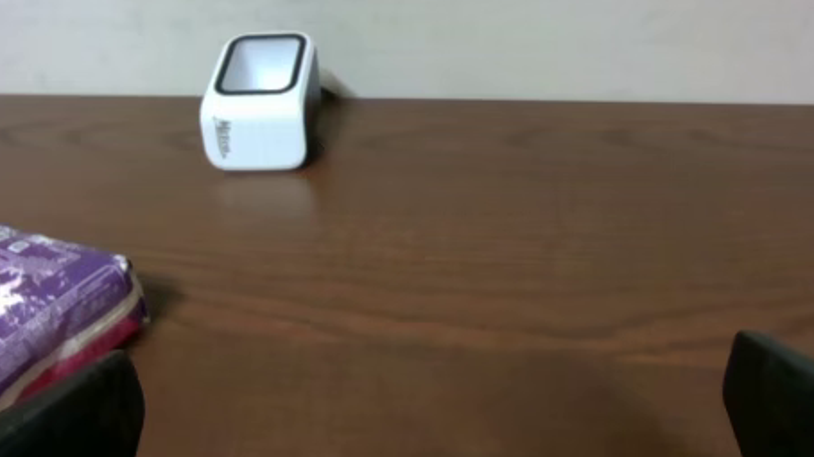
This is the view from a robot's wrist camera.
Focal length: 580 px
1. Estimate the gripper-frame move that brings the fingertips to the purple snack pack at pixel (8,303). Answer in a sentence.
The gripper should go 201 mm left, 98 mm down and 157 mm forward.
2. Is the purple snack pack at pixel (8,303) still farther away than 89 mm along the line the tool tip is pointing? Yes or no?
yes
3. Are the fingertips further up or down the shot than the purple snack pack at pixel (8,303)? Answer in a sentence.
In the shot, the fingertips appear further down.
